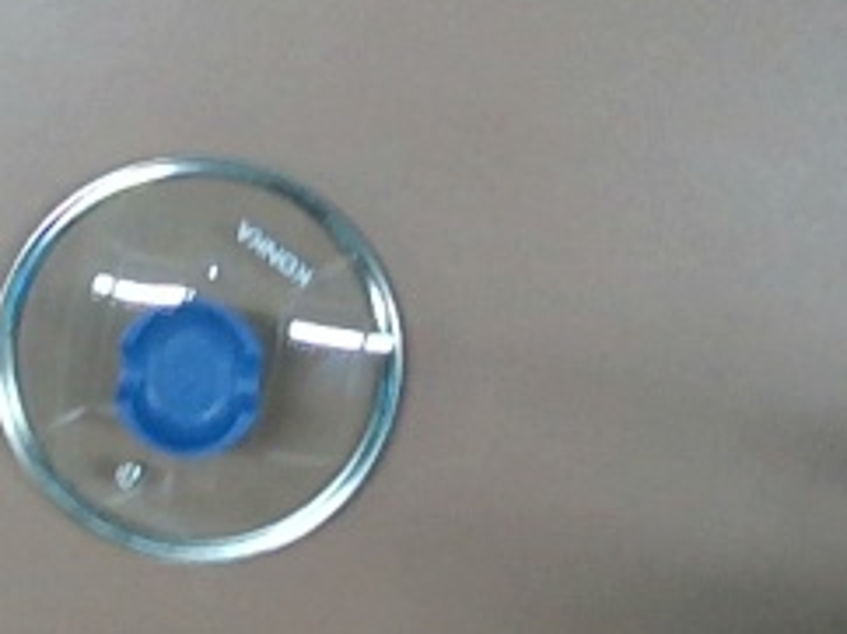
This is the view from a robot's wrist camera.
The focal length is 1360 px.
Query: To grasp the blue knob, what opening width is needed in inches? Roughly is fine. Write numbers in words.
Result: two inches
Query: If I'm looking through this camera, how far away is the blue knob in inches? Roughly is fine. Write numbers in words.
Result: twenty-one inches
